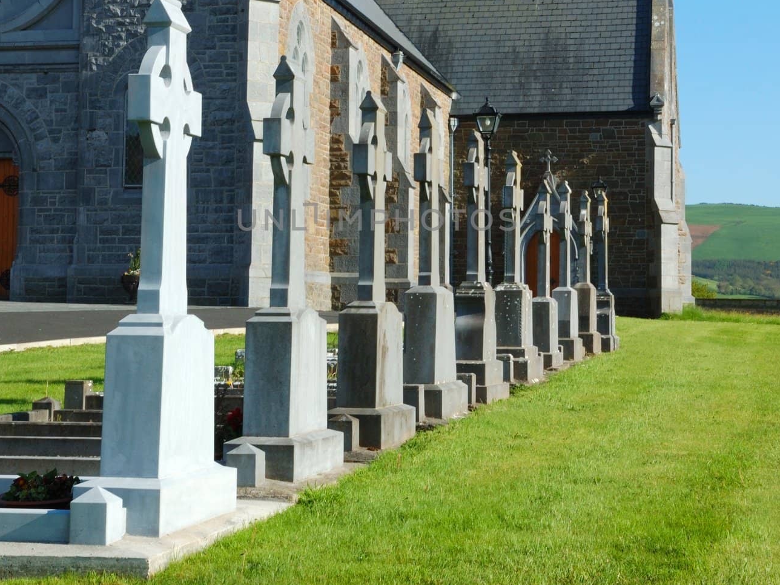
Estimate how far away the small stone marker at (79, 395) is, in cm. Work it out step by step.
Edges: (77, 379), (77, 409)
Actual size across the view ≈ 24.7 cm
Size in the image = 409 − 379 = 30 px
Focal length ≈ 1160 px
Depth = focal length × actual size ÷ size in the image = 1160 × 24.7 ÷ 30 = 955.1 cm
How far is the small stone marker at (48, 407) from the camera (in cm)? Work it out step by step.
Edges: (32, 402), (54, 415)
Actual size across the view ≈ 19.7 cm
Size in the image = √((54 − 32)² + (415 − 402)²) = 26 px
Depth = focal length × actual size ÷ size in the image = 1160 × 19.7 ÷ 26 = 878.9 cm
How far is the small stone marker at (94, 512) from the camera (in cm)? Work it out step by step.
Edges: (96, 485), (96, 545)
Actual size across the view ≈ 26.3 cm
Size in the image = 545 − 485 = 60 px
Depth = focal length × actual size ÷ size in the image = 1160 × 26.3 ÷ 60 = 508.5 cm
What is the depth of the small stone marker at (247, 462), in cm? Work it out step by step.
Edges: (245, 442), (245, 488)
Actual size across the view ≈ 26.8 cm
Size in the image = 488 − 442 = 46 px
Depth = focal length × actual size ÷ size in the image = 1160 × 26.8 ÷ 46 = 675.8 cm
